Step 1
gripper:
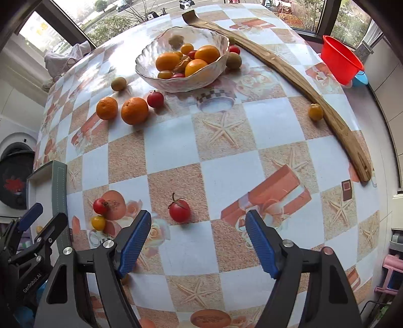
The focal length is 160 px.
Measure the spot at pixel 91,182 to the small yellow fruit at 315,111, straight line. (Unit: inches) approx. 13.0 inches
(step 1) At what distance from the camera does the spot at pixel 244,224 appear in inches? approx. 6.0 inches
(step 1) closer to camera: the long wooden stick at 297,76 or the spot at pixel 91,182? the long wooden stick at 297,76
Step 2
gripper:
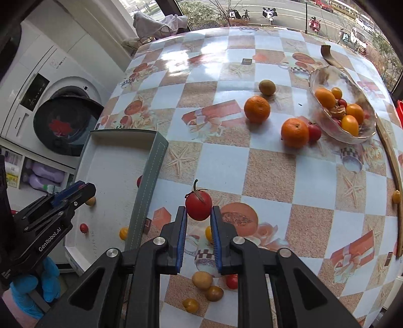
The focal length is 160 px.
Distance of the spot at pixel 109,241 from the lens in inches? approx. 8.9 inches
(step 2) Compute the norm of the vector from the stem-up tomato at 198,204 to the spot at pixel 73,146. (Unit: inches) approx. 37.8 inches
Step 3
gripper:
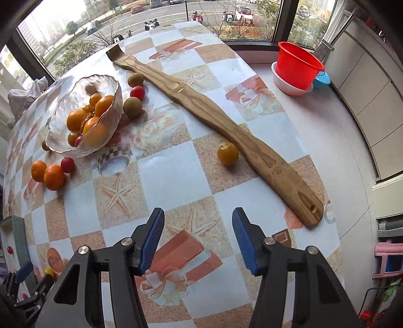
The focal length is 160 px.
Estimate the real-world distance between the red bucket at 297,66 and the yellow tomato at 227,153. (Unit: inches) approx. 37.5 inches
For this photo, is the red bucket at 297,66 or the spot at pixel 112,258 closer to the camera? the spot at pixel 112,258
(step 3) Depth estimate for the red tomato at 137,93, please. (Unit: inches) approx. 7.0 inches
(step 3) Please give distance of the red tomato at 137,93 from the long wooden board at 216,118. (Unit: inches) approx. 4.5 inches
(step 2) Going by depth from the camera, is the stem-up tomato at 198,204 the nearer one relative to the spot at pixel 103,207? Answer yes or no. yes
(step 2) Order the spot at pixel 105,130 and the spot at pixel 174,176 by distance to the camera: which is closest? the spot at pixel 174,176
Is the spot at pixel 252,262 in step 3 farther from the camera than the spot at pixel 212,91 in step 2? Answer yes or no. no
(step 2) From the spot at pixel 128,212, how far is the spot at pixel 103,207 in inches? approx. 2.7 inches
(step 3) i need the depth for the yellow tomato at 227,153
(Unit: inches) approx. 5.7 inches
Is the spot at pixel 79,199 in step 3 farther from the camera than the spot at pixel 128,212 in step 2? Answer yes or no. no
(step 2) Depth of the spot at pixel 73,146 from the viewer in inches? approx. 27.4 inches
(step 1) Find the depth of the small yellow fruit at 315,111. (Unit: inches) approx. 5.4 inches
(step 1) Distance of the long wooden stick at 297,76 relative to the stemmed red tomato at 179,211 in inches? approx. 9.3 inches
